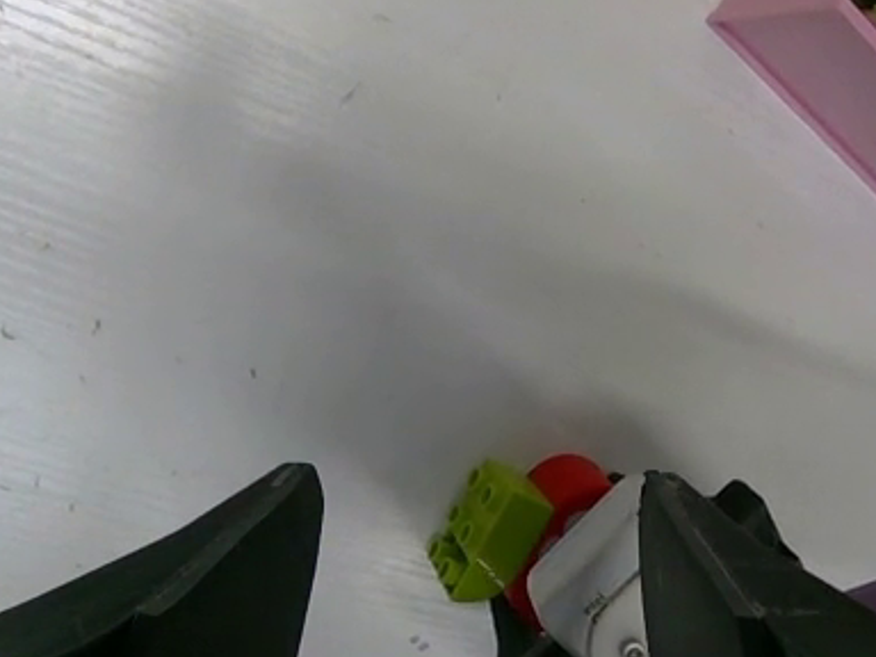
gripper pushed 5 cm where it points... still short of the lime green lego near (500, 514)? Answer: Yes.
